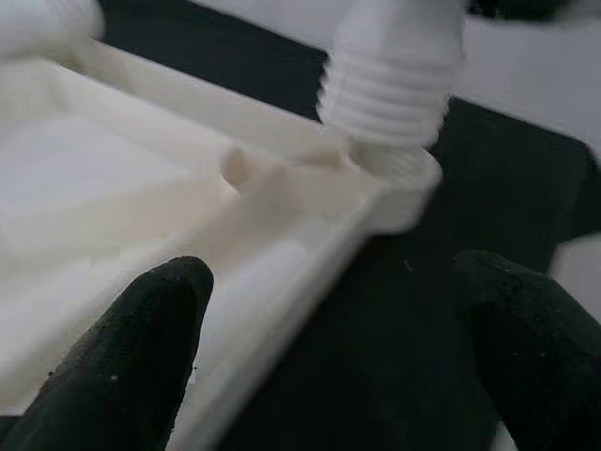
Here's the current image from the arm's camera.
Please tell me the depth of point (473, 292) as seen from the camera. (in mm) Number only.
86

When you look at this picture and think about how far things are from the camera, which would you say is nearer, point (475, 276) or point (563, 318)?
point (563, 318)

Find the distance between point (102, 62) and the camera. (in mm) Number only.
308

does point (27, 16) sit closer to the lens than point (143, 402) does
No

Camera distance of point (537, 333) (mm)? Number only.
67

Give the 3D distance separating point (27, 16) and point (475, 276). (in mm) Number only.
334

